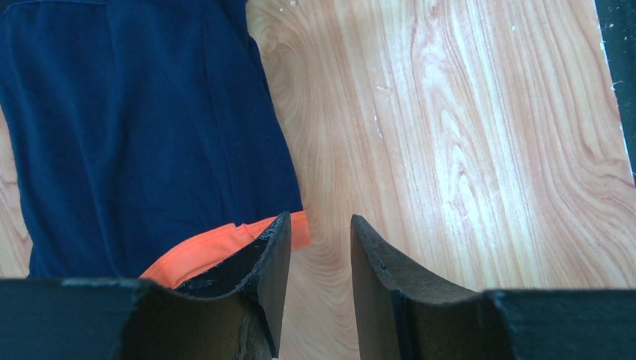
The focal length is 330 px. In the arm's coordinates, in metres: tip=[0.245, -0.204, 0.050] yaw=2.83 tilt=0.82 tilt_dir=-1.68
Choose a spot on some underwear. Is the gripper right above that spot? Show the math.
Underwear: pixel (157, 181)
Where the gripper would land: (335, 207)
Gap right in the image ≈ -0.105 m
Gap up in the image ≈ 0.012 m
Image right, in the arm's axes = (cos(yaw), sin(yaw)) = (cos(2.83), sin(2.83)) = (-0.952, 0.307)
Image up, in the arm's axes = (-sin(yaw), cos(yaw)) = (-0.307, -0.952)
Move = gap right × image right + gap up × image up = -0.105 × (-0.952, 0.307) + 0.012 × (-0.307, -0.952) = (0.096, -0.044) m
Target = tip + move = (0.245, -0.204) + (0.096, -0.044) = (0.341, -0.248) m
Length of the move = √(0.096² + (-0.044)²) = 0.106 m
Lined up (within 0.02 m)? 0.106 ≥ 0.02, so no
